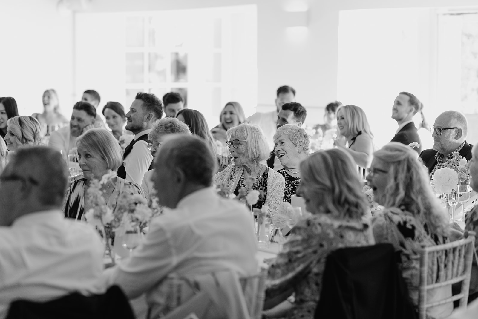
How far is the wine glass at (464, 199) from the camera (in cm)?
449.4
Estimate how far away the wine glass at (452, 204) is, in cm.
451.2
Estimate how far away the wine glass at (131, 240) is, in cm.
291.8
